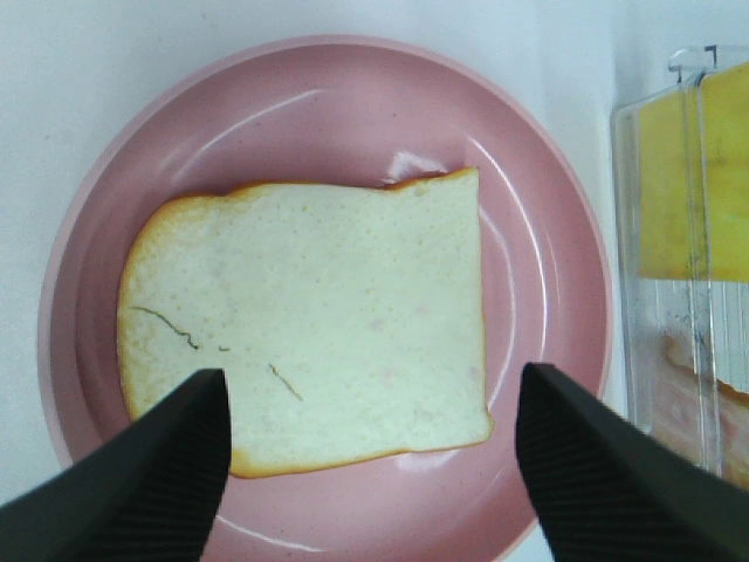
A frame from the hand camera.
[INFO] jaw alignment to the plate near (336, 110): 12 mm left / 46 mm up.
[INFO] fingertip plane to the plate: 123 mm.
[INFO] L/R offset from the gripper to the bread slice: 13 mm left.
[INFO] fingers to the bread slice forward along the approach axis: 82 mm.
